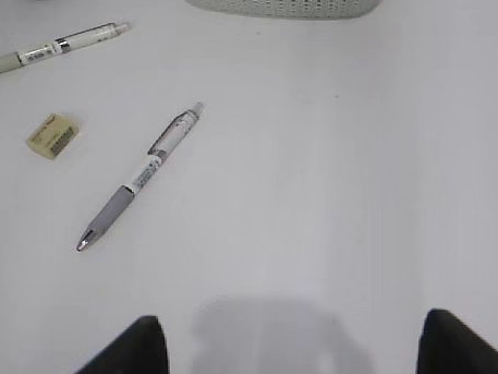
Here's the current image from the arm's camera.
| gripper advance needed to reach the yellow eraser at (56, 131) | 30.6cm |
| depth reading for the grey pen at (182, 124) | 41.0cm |
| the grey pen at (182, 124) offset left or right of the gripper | 8.0cm to the left |
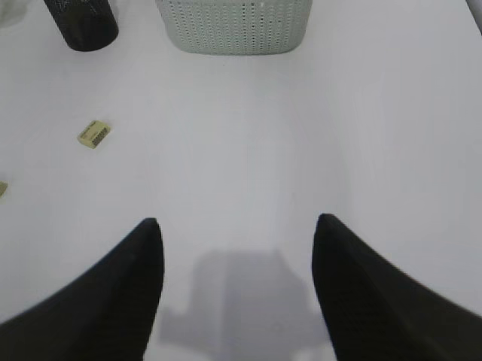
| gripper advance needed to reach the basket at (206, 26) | 39.3cm |
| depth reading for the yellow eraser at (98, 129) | 42.4cm |
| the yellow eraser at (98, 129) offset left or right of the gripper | 15.5cm to the left |
